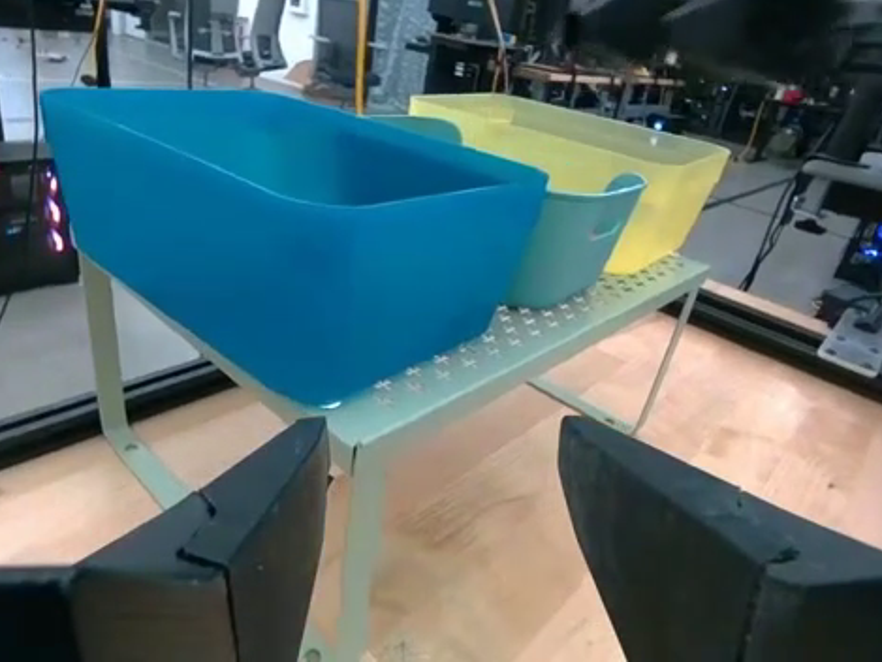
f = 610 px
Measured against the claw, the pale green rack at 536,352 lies right.
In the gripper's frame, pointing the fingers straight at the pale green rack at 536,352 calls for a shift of 5.1 centimetres to the right and 4.1 centimetres down.
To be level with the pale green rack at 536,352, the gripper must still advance 14.1 centimetres.
